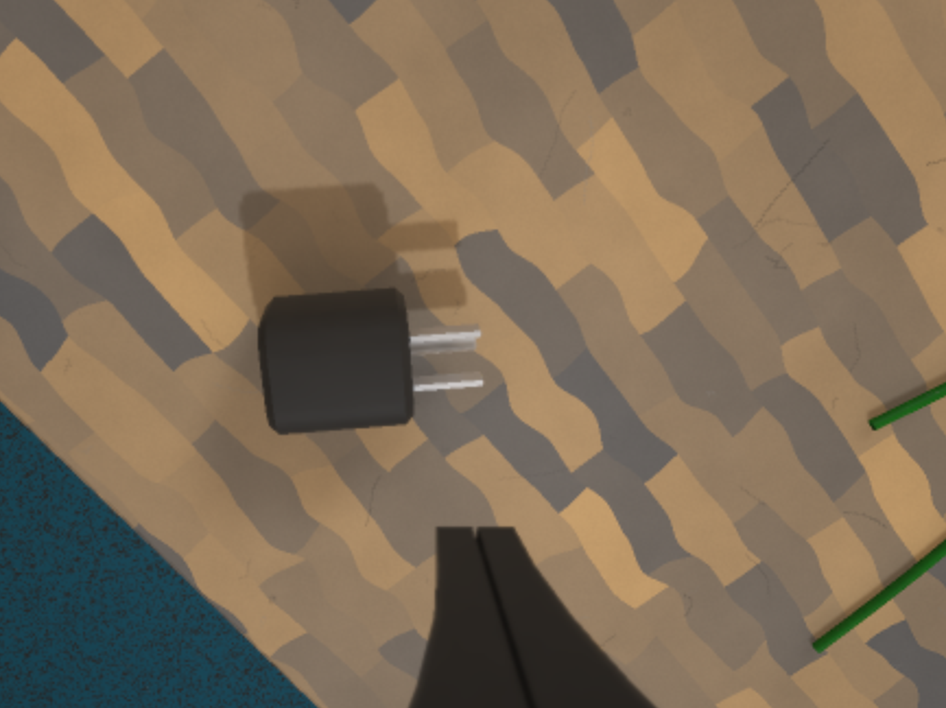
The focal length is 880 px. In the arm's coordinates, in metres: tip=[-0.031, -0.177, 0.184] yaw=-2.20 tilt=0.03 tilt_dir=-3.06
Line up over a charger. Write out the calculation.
Charger: pixel (350, 361)
Going straight down, the gripper lands at: (417, 315)
Error right in the image ≈ -0.017 m
Error up in the image ≈ -0.002 m
Image right, in the arm's axes = (cos(yaw), sin(yaw)) = (cos(-2.20), sin(-2.20)) = (-0.589, -0.808)
Image up, in the arm's axes = (-sin(yaw), cos(yaw)) = (0.808, -0.589)
Move = error right × image right + error up × image up = -0.017 × (-0.589, -0.808) + (-0.002) × (0.808, -0.589) = (0.008, 0.015) m
New position = tip + move = (-0.031, -0.177) + (0.008, 0.015) = (-0.023, -0.162) m
Length of the move = √(0.008² + 0.015²) = 0.017 m
Lined up before moving (within 0.02 m)? 0.017 < 0.02, so yes
